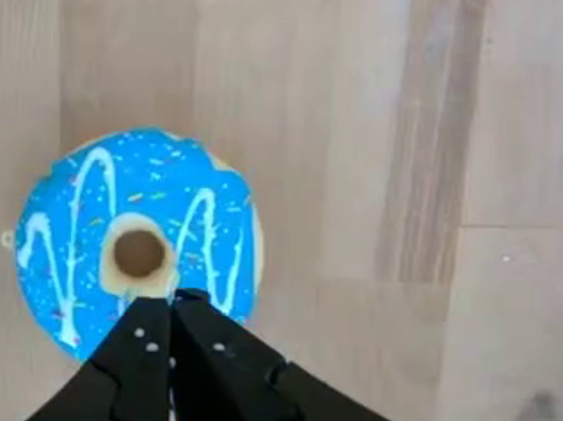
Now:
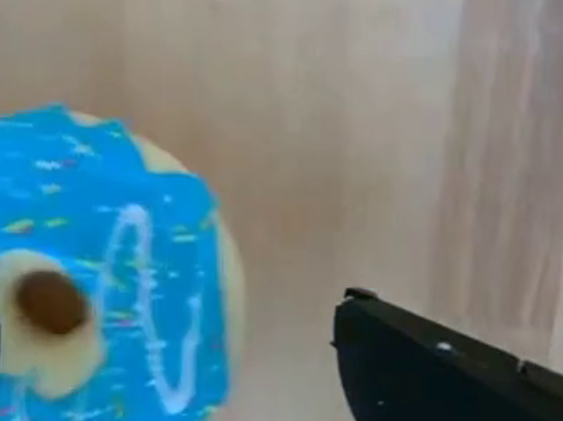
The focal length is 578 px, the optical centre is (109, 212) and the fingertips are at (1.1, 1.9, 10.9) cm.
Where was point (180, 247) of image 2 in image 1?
[231, 215]
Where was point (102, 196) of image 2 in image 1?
[187, 182]
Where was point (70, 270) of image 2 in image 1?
[161, 227]
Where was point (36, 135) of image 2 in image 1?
[147, 143]
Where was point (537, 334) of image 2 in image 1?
[442, 288]
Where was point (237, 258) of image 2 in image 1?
[260, 227]
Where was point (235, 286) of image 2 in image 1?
[259, 243]
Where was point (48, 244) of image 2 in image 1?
[151, 209]
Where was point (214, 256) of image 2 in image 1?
[250, 222]
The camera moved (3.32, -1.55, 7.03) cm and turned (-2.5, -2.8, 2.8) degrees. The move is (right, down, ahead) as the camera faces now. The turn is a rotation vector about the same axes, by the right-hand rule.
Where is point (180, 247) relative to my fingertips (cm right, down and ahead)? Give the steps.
Same point in image 1: (231, 215)
Lens distortion: small
Corrected for the turn = (231, 215) rotated by (2.5, 2.8, -2.8) degrees = (260, 183)
Shift in x = 260 − 180 = 80 px
Pixels from centre = 260 − 109 = 151 px
Depth = (focal length × move right − pixels from centre × move ahead) / shift = (578 × 3.32 − 151 × 7.03) / 80 = (1918.96 − 1061.53) / 80 = 857.43 / 80 = 10.7 cm
Right of the camera = (x − centre x) × depth / focal length = (180 − 109) × 10.7 / 578 = 1.3 cm
Down from the camera = (y − centre y) × depth / focal length = (247 − 212) × 10.7 / 578 = 0.6 cm
Offset = (right, down, depth) − fingertips = (1.3, 0.6, 10.7) − (1.1, 1.9, 10.9) = (0.2, -1.3, -0.2) cm
Is that point where the fingertips would close? maybe
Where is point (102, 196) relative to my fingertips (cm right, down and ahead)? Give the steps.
Same point in image 1: (187, 182)
Lens distortion: small
Corrected for the turn = (187, 182) rotated by (2.5, 2.8, -2.8) degrees = (214, 152)
Shift in x = 214 − 102 = 112 px
Pixels from centre = 214 − 109 = 105 px
Depth = (focal length × move right − pixels from centre × move ahead) / shift = (578 × 3.32 − 105 × 7.03) / 112 = (1918.96 − 738.15) / 112 = 1180.81 / 112 = 10.5 cm
Right of the camera = (x − centre x) × depth / focal length = (102 − 109) × 10.5 / 578 = -0.1 cm
Down from the camera = (y − centre y) × depth / focal length = (196 − 212) × 10.5 / 578 = -0.3 cm
Offset = (right, down, depth) − fingertips = (-0.1, -0.3, 10.5) − (1.1, 1.9, 10.9) = (-1.2, -2.2, -0.4) cm
Is that point where the fingertips would close? no
